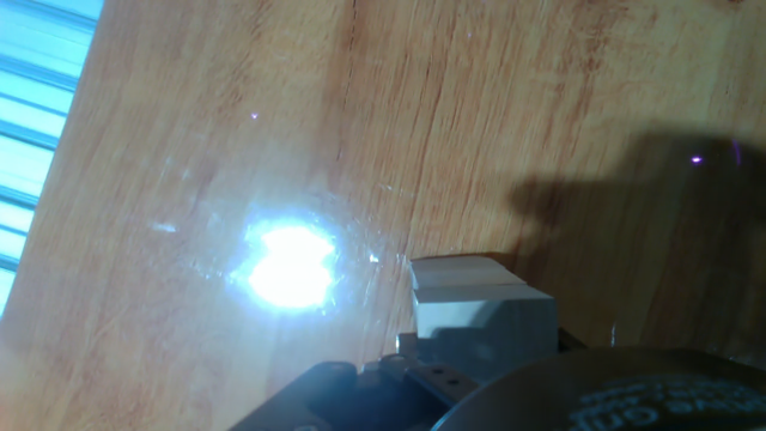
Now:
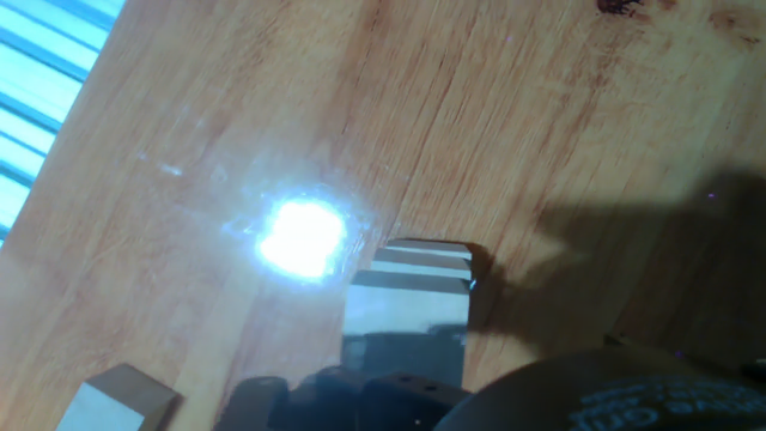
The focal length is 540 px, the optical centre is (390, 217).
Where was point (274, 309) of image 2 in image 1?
[296, 355]
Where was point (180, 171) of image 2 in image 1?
[173, 227]
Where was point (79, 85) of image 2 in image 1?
[51, 154]
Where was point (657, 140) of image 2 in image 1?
[660, 115]
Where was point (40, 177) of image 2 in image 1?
[24, 258]
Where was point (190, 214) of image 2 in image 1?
[192, 271]
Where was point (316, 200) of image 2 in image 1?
[322, 233]
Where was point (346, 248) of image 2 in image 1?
[361, 278]
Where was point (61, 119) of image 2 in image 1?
[38, 193]
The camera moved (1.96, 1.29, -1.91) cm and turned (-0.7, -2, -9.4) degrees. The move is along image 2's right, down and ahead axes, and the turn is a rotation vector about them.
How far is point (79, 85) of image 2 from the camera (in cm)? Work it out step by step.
Same point in image 1: (51, 154)
Lens distortion: small
Without the rotation = (51, 154) rotated by (0.7, 2, 9.4) degrees = (91, 97)
Disparity in x = 91 − 79 = 12 px
Pixels from centre = 91 − 390 = -299 px
Depth = (focal length × move right − pixels from centre × move ahead) ÷ disparity = (540 × 1.96 − (-299) × (-1.91)) ÷ 12 = (1058.4 − 571.09) ÷ 12 = 487.31 ÷ 12 = 40.6 cm
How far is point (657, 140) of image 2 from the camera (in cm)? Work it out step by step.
Same point in image 1: (660, 115)
Lens distortion: small
Without the rotation = (660, 115) rotated by (0.7, 2, 9.4) degrees = (698, 154)
Disparity in x = 698 − 657 = 41 px
Pixels from centre = 698 − 390 = 308 px
Depth = (focal length × move right − pixels from centre × move ahead) ÷ disparity = (540 × 1.96 − 308 × (-1.91)) ÷ 41 = (1058.4 − (-588.28)) ÷ 41 = 1646.68 ÷ 41 = 40.2 cm
